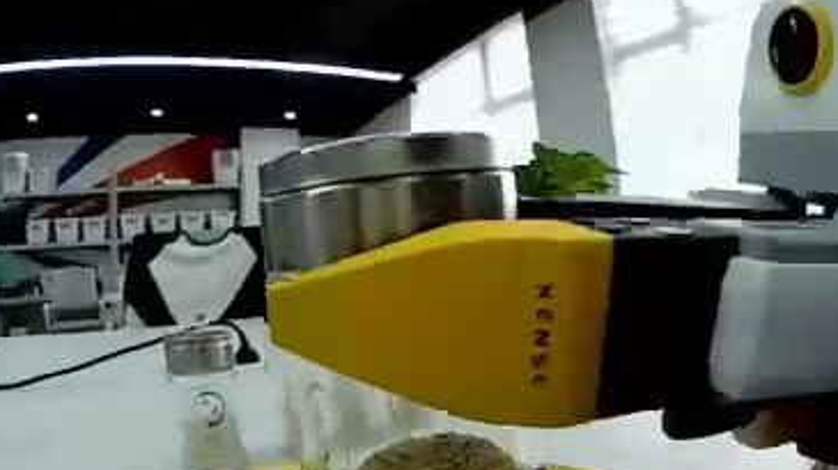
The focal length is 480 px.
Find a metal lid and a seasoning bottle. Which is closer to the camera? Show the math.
Metal lid: pixel (377, 154), depth ≈ 7.3 cm
Seasoning bottle: pixel (198, 354), depth ≈ 25.4 cm
Compare the depths: 7.3 < 25.4
Answer: metal lid
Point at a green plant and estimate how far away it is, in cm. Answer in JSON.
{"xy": [556, 173], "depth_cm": 96.5}
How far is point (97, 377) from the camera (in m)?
0.503
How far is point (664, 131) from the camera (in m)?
2.356
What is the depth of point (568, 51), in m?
2.846
